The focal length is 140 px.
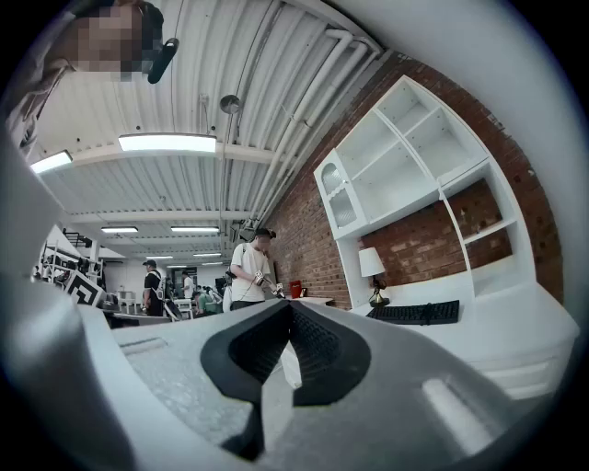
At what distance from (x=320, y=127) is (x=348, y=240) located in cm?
127.2

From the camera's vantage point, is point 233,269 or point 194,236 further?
point 194,236

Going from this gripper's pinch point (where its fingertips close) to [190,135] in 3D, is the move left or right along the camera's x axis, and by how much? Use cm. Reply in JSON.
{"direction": "left", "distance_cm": 105.5}

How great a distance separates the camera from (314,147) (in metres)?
1.653

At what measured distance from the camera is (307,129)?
1317mm

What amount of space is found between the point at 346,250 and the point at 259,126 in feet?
6.098

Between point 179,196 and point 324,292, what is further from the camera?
point 179,196

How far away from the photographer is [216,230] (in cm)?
341.7

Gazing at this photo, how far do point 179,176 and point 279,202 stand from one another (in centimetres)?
192.4

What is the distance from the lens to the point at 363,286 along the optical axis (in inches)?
37.54

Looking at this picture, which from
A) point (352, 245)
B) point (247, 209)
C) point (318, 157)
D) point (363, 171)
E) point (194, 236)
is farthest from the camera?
point (194, 236)

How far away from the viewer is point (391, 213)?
652 millimetres

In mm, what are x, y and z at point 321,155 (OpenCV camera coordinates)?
(367, -968, 1553)

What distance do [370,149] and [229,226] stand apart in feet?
13.499

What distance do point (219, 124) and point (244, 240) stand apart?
3.144m

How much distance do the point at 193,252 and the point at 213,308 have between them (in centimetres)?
291.5

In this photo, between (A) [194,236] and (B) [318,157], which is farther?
(A) [194,236]

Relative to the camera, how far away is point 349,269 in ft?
3.109

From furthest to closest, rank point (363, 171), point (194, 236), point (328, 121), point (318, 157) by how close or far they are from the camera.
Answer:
point (194, 236) → point (318, 157) → point (328, 121) → point (363, 171)

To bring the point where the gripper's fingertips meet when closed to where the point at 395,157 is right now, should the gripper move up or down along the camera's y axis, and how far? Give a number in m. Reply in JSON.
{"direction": "up", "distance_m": 0.515}

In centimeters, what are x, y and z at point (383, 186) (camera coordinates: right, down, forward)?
(66.1, -34.3, 86.9)

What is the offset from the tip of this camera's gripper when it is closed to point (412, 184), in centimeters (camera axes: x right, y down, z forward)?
(77.0, -36.4, 57.9)

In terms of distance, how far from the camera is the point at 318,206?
1654 mm

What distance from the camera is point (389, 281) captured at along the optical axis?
2.968 feet

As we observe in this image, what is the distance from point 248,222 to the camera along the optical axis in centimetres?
331.4

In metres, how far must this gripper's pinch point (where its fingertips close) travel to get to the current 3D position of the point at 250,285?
1.527

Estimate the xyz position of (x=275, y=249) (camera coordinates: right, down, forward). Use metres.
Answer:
(-0.345, 0.343, 2.946)
